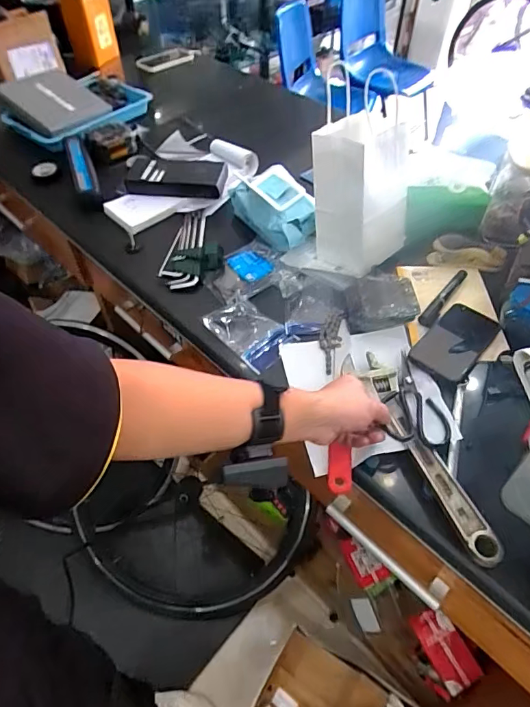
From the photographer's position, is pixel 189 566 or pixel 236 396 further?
pixel 189 566

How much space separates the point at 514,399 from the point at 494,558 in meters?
0.253

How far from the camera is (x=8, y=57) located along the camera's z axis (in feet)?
4.054

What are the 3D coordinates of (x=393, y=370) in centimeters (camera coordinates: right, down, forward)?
(17.9, 2.4, 64.4)

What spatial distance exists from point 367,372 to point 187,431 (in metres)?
0.312

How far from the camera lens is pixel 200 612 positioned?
4.148 feet

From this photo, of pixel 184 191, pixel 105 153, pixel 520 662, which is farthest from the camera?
pixel 105 153

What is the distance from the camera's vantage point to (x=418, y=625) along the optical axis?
3.303ft

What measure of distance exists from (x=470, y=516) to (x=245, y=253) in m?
0.554

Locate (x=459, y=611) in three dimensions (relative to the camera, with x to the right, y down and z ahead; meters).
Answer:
(0.266, 0.352, 0.643)

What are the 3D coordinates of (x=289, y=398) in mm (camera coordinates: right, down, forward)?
(25, 45, 466)

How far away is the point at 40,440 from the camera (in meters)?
0.247

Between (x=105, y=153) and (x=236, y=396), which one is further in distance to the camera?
(x=105, y=153)

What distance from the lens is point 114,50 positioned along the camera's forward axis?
5.021 feet

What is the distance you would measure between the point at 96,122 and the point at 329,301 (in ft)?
2.553

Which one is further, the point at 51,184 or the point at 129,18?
the point at 129,18

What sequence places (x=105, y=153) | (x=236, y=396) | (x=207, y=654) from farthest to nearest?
(x=207, y=654) > (x=105, y=153) > (x=236, y=396)

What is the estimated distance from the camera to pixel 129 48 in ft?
5.734

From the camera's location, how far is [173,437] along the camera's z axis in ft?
1.384

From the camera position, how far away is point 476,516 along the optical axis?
0.522 meters

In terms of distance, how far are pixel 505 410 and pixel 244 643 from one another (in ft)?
3.235

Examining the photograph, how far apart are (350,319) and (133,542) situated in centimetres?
95.4

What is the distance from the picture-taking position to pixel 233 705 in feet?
3.921
